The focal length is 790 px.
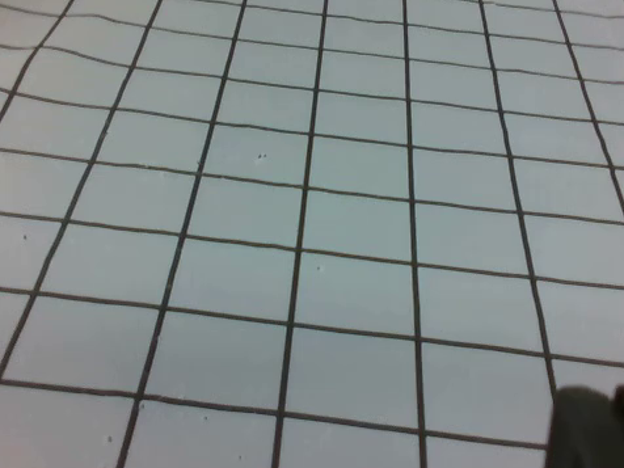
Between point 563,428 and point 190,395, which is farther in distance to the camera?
point 190,395

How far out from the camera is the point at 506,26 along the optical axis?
56.2 cm

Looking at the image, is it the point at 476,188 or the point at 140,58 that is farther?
the point at 140,58

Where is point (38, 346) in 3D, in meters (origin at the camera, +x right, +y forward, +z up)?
(-0.112, 0.325, -0.046)

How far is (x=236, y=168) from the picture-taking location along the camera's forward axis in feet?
1.370

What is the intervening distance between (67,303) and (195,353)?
0.201 feet

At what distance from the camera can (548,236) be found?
412 mm

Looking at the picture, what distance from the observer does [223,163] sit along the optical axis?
420 mm

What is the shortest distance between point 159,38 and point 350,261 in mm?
210

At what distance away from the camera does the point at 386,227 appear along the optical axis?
1.317 feet

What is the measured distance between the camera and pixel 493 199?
42.7 cm

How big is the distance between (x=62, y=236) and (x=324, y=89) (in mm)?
188

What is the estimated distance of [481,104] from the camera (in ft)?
1.607

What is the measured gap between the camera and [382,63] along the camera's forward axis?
0.509 meters

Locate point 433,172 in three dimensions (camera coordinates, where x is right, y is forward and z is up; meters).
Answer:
(0.066, 0.437, 0.034)

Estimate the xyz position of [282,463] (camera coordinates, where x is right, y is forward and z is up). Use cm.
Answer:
(-1.1, 30.3, -8.7)

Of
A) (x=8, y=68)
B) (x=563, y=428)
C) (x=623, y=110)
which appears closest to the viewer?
(x=563, y=428)

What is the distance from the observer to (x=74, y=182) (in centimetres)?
39.5

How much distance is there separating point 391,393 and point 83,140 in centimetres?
21.1

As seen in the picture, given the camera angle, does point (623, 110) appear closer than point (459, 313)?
No

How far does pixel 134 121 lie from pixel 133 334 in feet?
0.479

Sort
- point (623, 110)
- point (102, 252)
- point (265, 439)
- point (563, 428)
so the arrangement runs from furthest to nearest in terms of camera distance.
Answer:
point (623, 110) → point (102, 252) → point (265, 439) → point (563, 428)

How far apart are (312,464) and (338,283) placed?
0.093m
